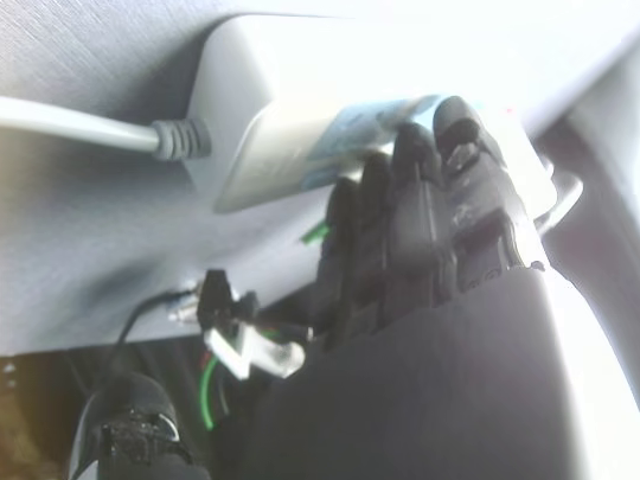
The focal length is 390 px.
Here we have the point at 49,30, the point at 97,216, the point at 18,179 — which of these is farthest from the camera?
the point at 97,216

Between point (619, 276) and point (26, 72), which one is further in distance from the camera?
point (619, 276)

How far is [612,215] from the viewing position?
1.865ft

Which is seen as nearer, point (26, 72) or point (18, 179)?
point (26, 72)

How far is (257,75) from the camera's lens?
10.9 cm

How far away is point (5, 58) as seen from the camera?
0.094 m

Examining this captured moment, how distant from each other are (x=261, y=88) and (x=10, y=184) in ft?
0.298

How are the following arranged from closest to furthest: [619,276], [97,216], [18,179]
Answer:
[18,179]
[97,216]
[619,276]

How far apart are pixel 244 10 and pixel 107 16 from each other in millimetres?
36

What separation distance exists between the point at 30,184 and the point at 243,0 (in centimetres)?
9.3

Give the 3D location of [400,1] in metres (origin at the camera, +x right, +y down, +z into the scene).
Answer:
(0.029, -0.087, 0.147)

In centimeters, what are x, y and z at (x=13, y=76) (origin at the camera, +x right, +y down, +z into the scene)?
(-7.3, -3.9, 9.9)

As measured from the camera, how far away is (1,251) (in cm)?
16.4

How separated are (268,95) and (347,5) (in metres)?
0.053

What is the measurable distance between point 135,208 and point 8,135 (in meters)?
0.073

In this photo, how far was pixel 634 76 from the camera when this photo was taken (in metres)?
0.425

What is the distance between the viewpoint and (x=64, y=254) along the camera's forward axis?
192 mm

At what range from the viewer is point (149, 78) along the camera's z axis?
0.122 meters

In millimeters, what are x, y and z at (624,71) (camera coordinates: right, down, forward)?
(345, -192, 432)

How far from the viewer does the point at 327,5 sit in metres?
0.130

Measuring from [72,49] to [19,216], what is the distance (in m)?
0.079

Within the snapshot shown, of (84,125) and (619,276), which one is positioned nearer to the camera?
(84,125)

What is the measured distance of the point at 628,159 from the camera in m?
0.498
